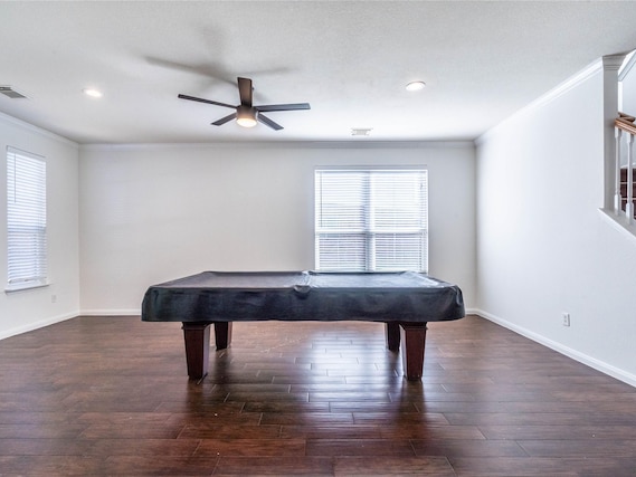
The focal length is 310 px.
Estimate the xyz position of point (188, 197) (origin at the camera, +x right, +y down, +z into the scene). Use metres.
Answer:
(-1.93, -0.62, 4.67)

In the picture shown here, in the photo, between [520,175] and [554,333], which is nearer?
[554,333]

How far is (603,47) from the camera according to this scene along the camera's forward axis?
2.33 metres

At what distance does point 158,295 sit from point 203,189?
2678mm

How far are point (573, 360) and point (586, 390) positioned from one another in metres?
0.67

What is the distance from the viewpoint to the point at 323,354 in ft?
9.82

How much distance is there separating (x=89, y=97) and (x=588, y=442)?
15.5 ft

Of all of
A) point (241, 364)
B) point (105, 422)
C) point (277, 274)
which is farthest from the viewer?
point (277, 274)

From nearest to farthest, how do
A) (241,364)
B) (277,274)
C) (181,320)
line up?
(181,320) → (241,364) → (277,274)

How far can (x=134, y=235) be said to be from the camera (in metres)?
4.66

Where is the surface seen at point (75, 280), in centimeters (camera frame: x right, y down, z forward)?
(-355, 62, 459)

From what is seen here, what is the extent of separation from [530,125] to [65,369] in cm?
510

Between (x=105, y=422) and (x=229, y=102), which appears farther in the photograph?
(x=229, y=102)

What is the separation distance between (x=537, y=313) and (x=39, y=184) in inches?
243

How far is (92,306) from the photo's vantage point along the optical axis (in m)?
4.65

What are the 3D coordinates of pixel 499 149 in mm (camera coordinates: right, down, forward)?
(2338, -1157, 4026)

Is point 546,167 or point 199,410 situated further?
point 546,167

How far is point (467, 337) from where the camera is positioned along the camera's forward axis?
347cm

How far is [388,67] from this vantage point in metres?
2.59

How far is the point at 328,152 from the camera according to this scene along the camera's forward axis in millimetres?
4655

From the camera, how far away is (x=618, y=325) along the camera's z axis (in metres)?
2.39

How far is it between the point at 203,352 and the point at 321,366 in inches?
38.5

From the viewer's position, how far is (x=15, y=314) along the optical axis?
3711mm
